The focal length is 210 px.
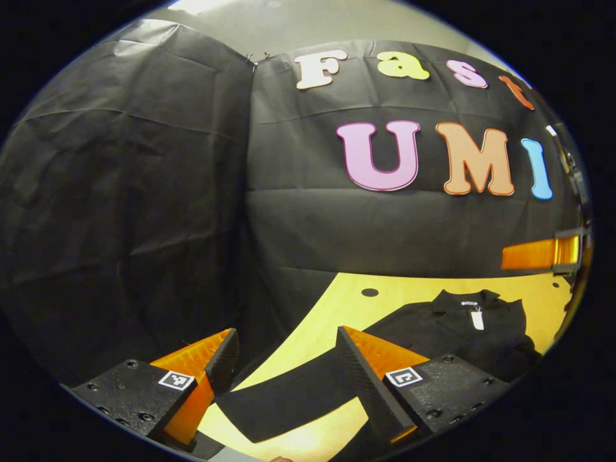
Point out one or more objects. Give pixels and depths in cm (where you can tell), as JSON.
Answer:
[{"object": "yellow table", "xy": [317, 321], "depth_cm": 43.0}, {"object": "small white tag", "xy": [476, 317]}]

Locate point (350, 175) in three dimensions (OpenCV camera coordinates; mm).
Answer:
(160, -230, 713)

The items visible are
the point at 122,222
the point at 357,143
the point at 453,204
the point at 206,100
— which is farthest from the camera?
the point at 357,143

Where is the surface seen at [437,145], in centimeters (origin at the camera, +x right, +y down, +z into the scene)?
(46.6, -33.3, 54.6)

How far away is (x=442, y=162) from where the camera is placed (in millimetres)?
557

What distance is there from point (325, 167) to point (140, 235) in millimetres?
653

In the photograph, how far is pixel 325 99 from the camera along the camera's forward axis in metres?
0.672

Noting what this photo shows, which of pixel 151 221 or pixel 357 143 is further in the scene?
pixel 357 143

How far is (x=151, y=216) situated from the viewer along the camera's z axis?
1.176ft

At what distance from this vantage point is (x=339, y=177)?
0.723m

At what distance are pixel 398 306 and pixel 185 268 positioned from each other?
56.9 cm

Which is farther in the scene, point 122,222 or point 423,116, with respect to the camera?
point 423,116

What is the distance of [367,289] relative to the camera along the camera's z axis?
0.582 m

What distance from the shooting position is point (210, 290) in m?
0.544

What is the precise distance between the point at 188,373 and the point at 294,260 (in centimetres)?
75.5

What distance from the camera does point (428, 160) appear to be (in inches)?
22.79

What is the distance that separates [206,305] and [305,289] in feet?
1.393

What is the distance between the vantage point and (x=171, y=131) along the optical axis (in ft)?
1.261
